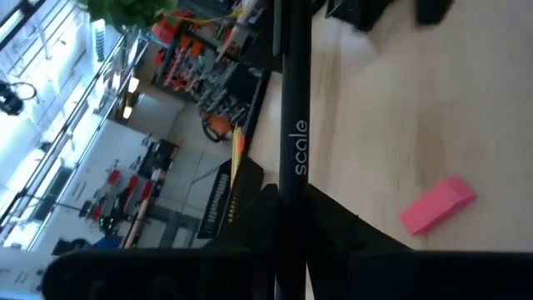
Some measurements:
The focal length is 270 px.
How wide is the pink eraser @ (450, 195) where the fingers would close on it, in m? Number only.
0.022
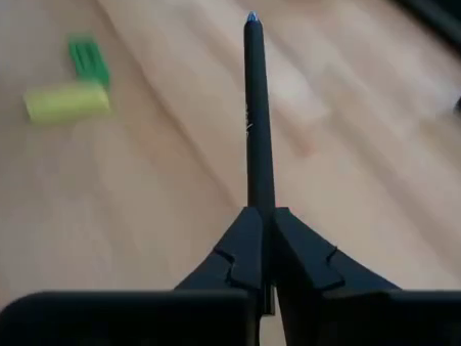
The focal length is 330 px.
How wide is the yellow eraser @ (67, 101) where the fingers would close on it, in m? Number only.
0.024
